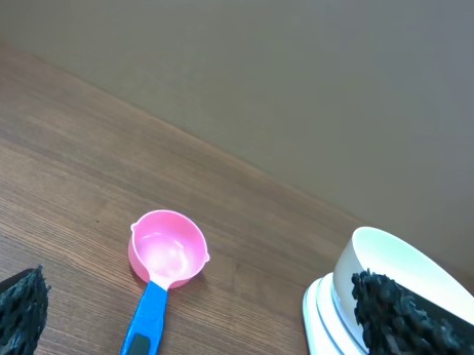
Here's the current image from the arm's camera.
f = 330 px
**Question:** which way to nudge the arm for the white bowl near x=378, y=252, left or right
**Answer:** Right.

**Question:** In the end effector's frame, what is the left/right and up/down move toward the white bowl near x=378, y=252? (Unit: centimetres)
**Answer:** Right by 19.8cm, then down by 18.4cm.

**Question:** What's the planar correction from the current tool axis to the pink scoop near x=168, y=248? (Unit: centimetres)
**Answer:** Left by 4.0cm, then down by 14.6cm.

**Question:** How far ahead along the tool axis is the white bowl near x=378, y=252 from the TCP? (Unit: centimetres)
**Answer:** About 23.6cm.

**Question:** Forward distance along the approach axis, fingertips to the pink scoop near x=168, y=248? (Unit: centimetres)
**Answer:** About 19.6cm.

